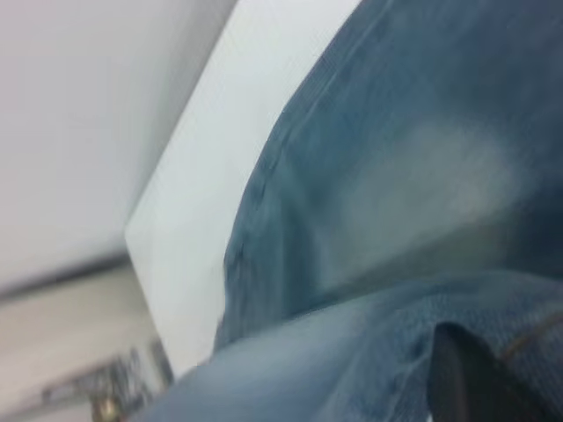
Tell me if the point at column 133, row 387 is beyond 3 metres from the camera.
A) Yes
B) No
B
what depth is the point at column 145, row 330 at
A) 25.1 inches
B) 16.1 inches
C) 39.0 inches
C
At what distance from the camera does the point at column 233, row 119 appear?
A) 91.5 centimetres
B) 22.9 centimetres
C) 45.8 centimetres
C
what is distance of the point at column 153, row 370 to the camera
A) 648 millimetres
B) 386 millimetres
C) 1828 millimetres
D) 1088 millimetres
C
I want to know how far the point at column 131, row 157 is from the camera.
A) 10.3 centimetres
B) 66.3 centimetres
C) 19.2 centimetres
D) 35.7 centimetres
B
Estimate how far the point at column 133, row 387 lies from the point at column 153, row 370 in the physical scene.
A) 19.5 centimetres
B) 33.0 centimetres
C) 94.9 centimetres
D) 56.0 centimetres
B
